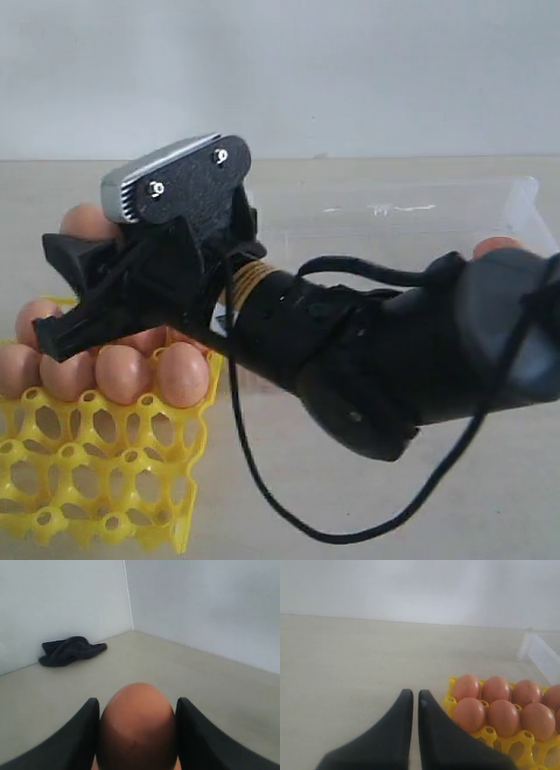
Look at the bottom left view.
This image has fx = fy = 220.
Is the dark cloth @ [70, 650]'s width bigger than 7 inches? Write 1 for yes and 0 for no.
0

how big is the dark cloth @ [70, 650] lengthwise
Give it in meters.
Approximately 0.210 meters.

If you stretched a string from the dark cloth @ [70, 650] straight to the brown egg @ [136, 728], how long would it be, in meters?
Approximately 0.582 meters.

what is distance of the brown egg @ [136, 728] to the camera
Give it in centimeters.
Approximately 9.2 centimeters.

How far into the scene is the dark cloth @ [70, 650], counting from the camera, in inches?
Approximately 25.1 inches.

